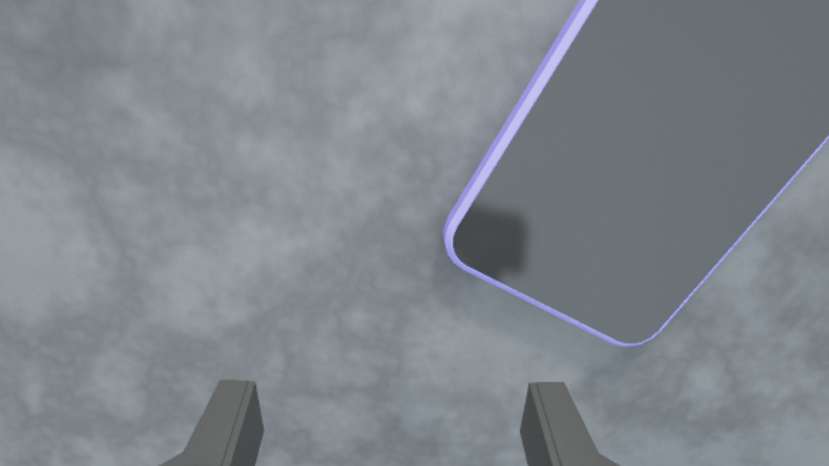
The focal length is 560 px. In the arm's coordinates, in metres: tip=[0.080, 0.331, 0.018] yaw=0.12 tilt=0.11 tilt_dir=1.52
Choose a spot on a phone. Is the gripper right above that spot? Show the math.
Phone: pixel (660, 133)
Going straight down, the gripper lands at: (390, 314)
Gap right in the picture ≈ 0.070 m
Gap up in the picture ≈ 0.058 m
Picture right, in the arm's axes = (cos(yaw), sin(yaw)) = (cos(0.12), sin(0.12)) = (0.993, 0.120)
Picture up, in the arm's axes = (-sin(yaw), cos(yaw)) = (-0.120, 0.993)
Move = gap right * picture right + gap up * picture up = 0.070 * (0.993, 0.120) + 0.058 * (-0.120, 0.993) = (0.063, 0.066) m
New position = tip + move = (0.080, 0.331) + (0.063, 0.066) = (0.143, 0.397) m
Length of the move = sqrt(0.063^2 + 0.066^2) = 0.091 m
Lined up (within 0.02 m)? 0.091 >= 0.02, so no
